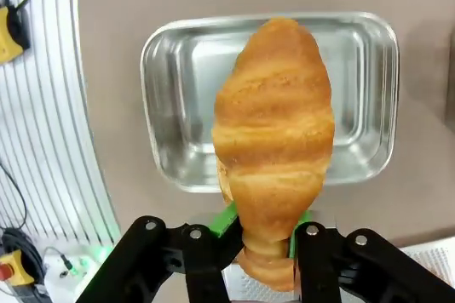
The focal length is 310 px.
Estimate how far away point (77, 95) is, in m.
0.408
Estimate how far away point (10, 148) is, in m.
0.435
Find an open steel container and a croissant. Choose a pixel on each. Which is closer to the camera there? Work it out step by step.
Open steel container: at (174, 110), depth ≈ 25.7 cm
Croissant: at (272, 126), depth ≈ 10.9 cm
Comparison: 10.9 < 25.7
Answer: croissant
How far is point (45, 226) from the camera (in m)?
0.484
